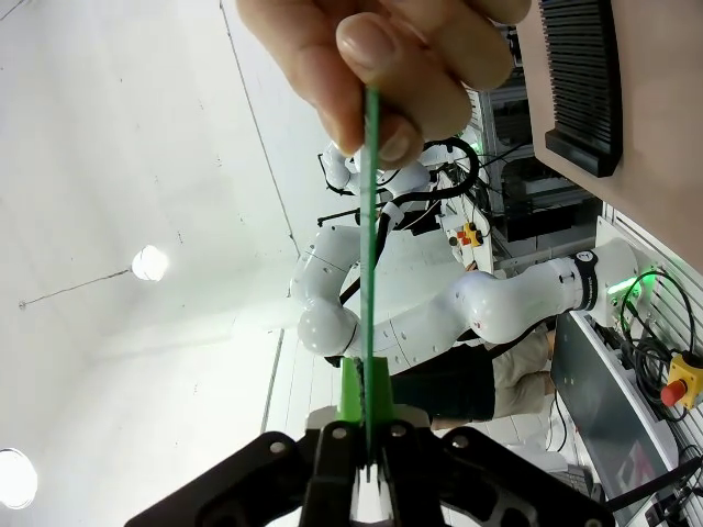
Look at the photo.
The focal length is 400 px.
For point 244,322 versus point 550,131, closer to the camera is point 550,131.
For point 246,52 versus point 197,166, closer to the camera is point 246,52.
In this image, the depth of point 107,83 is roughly 3.8 metres.
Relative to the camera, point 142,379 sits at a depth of 3.9 metres.
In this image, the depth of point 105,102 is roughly 3.9 metres.
